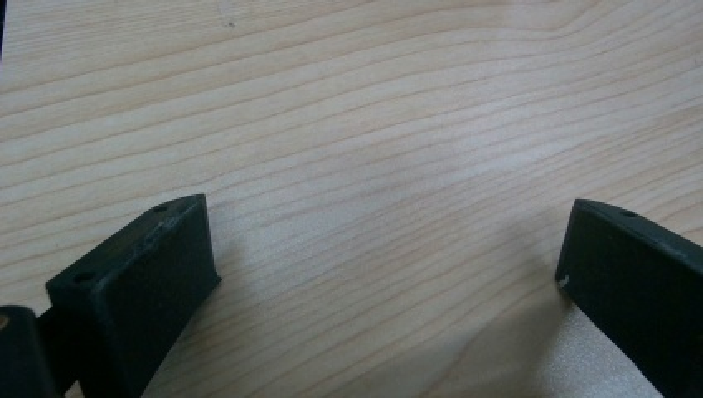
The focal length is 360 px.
nearer to lens (the spot at [450, 329] / the spot at [541, 38]) = The spot at [450, 329]
the spot at [290, 380] distance from lens = 3.5 inches
true distance the spot at [418, 52] to the spot at [24, 30] = 5.9 inches
larger camera distance the spot at [259, 169] or the spot at [418, 52] = The spot at [418, 52]
lens-to-spot at [24, 30] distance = 5.3 inches
dist the spot at [541, 38] to the spot at [259, 169] = 4.6 inches
measured depth of the spot at [370, 97] = 4.9 inches
